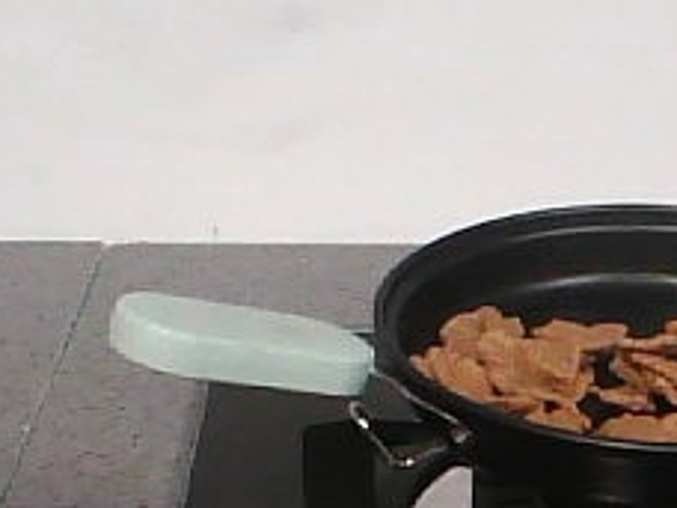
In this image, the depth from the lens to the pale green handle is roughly 0.328 m.
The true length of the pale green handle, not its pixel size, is 0.061 m.
